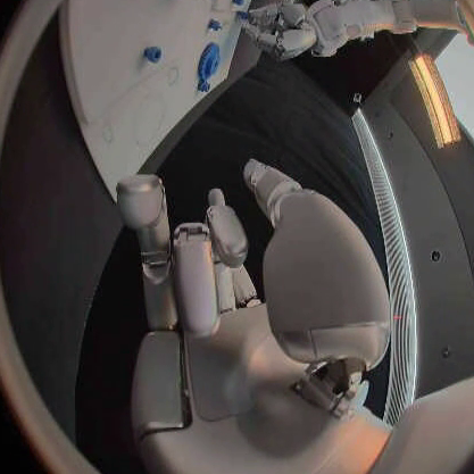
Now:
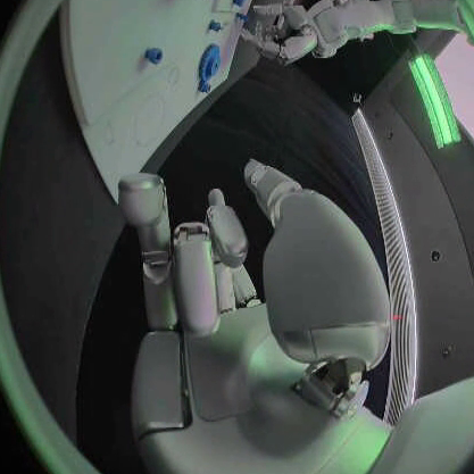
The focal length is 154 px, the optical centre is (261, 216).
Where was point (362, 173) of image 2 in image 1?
[362, 173]
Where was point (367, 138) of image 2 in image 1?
[367, 138]
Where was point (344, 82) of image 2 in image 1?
[345, 82]
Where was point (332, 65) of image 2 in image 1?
[332, 65]
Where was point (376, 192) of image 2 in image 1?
[376, 192]
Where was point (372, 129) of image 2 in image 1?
[372, 129]
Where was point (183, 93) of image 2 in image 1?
[182, 92]
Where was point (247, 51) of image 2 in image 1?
[247, 50]
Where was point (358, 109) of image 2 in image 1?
[358, 109]
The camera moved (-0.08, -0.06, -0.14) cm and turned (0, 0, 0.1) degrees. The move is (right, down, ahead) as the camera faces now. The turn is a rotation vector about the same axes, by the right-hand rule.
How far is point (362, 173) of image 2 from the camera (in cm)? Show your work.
Match in image 1: (362, 173)
Lens distortion: too large to triangulate
Estimated depth ≈ 163.3 cm
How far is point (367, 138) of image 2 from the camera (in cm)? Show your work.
Match in image 1: (367, 138)
Lens distortion: too large to triangulate
Estimated depth ≈ 199.6 cm
